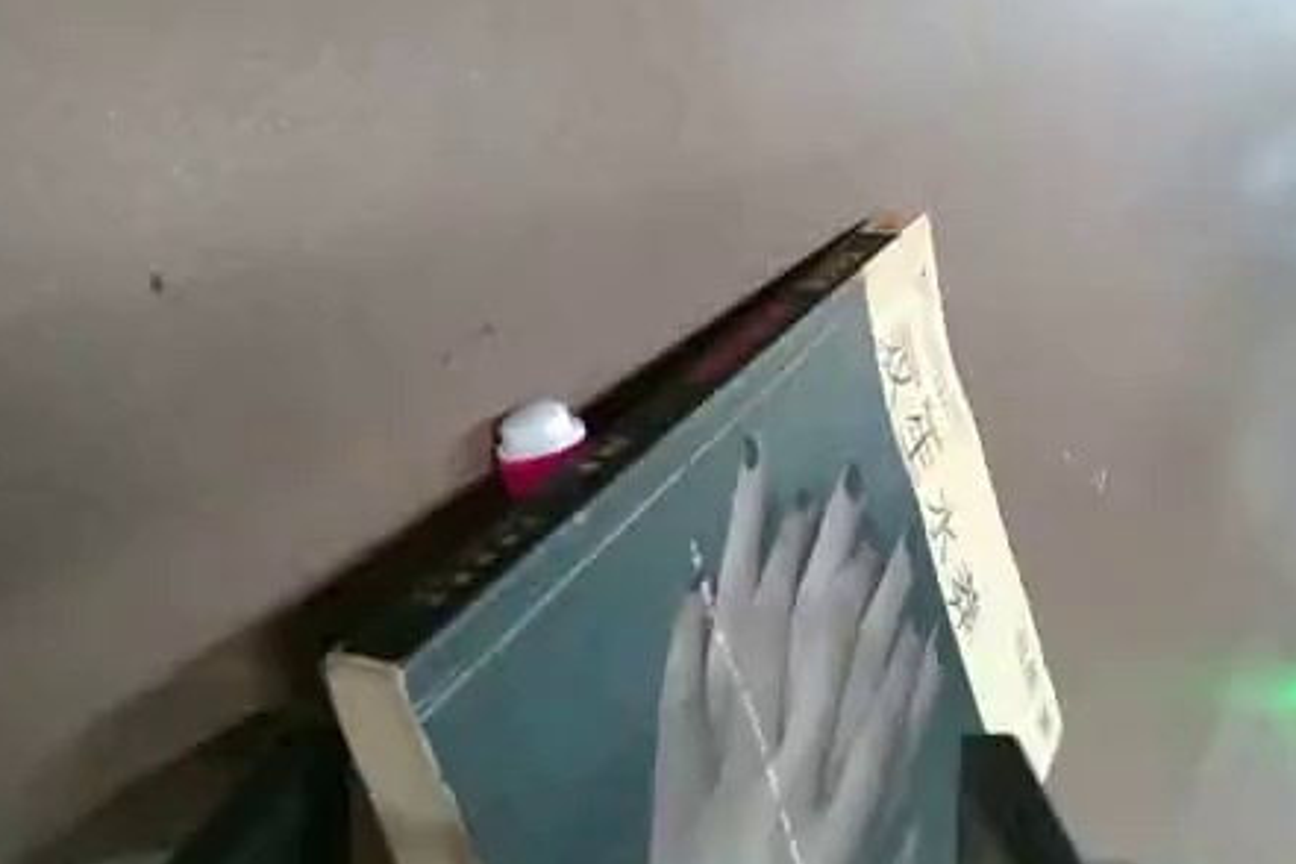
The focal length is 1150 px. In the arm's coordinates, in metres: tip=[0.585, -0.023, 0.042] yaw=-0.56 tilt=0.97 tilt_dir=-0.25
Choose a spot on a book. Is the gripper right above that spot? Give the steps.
Book: at (659, 724)
Where the gripper would land: (604, 748)
Gap right in the image ≈ 0.015 m
Gap up in the image ≈ 0.001 m
Image right, in the arm's axes = (cos(yaw), sin(yaw)) = (cos(-0.56), sin(-0.56)) = (0.847, -0.531)
Image up, in the arm's axes = (-sin(yaw), cos(yaw)) = (0.531, 0.847)
Move = gap right · image right + gap up · image up = 0.015 · (0.847, -0.531) + 0.001 · (0.531, 0.847) = (0.013, -0.007) m
Goal = tip + move = (0.585, -0.023) + (0.013, -0.007) = (0.598, -0.030) m
Length of the move = √(0.013² + (-0.007)²) = 0.015 m
Lined up (within 0.02 m)? 0.015 < 0.02, so yes
